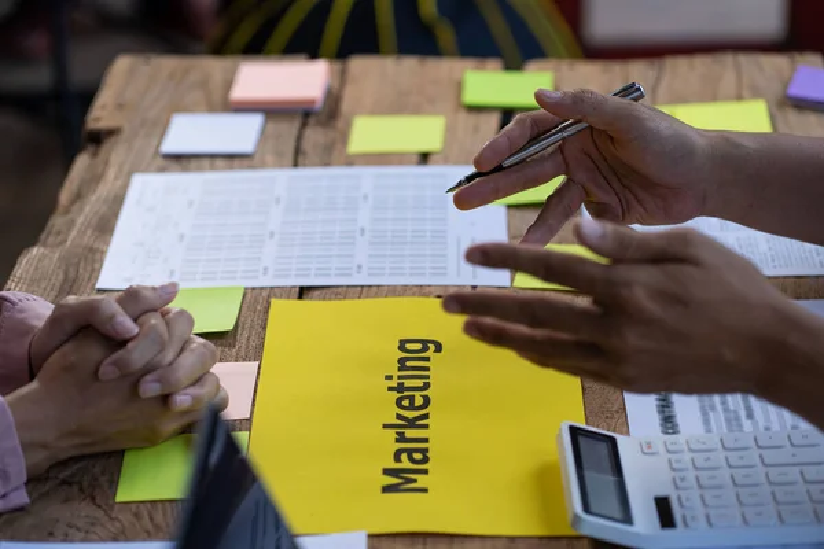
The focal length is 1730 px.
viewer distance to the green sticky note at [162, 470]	40.1 inches
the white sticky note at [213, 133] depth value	52.9 inches
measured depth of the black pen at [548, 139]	45.2 inches
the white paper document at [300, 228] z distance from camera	48.2 inches
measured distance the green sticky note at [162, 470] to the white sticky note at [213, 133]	15.6 inches
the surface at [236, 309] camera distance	44.9 inches
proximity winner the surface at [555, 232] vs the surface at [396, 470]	the surface at [396, 470]
